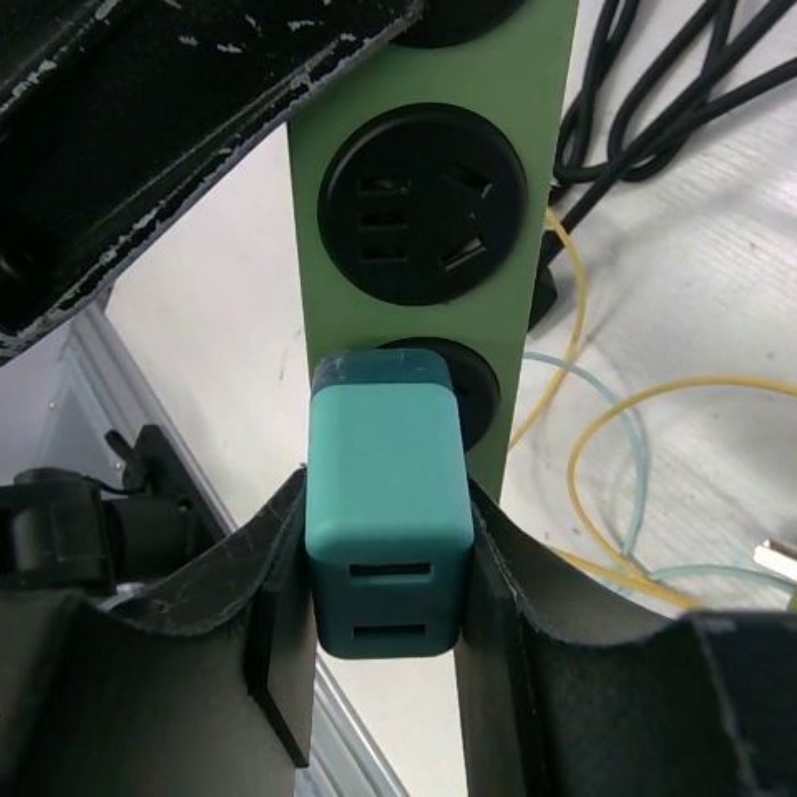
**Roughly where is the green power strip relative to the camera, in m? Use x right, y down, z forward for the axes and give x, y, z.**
[0.018, -0.053, 0.104]

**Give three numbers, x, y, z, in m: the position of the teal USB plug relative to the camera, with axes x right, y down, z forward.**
[-0.001, 0.016, 0.100]

